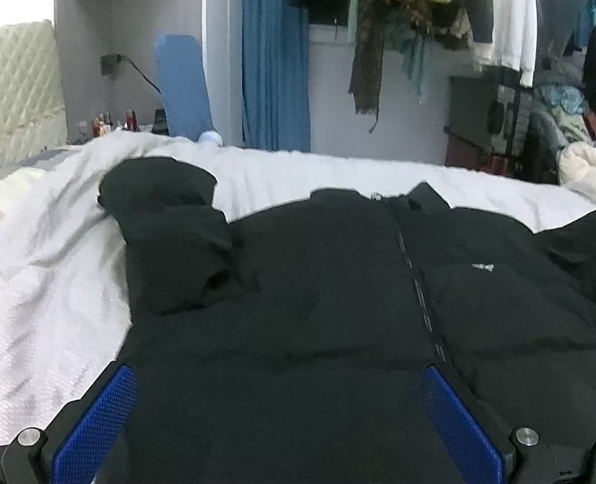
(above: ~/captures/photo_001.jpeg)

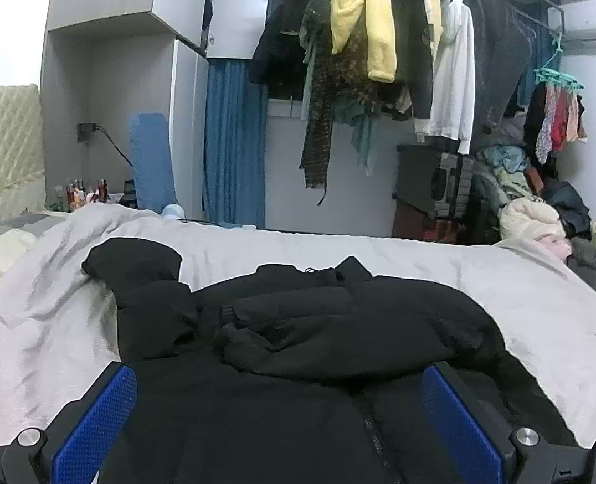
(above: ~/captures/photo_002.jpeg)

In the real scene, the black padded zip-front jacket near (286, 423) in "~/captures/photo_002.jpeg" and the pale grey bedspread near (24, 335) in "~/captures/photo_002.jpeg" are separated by 432 millimeters, point to point.
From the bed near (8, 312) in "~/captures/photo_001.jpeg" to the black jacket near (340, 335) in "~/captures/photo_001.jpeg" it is 378 millimeters.
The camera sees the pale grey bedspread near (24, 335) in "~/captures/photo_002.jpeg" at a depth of 401 millimeters.
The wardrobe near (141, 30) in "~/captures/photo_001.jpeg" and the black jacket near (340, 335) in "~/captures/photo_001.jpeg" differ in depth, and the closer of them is the black jacket.
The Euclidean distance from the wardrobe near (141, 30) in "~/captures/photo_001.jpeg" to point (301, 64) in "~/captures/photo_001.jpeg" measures 1058 millimeters.
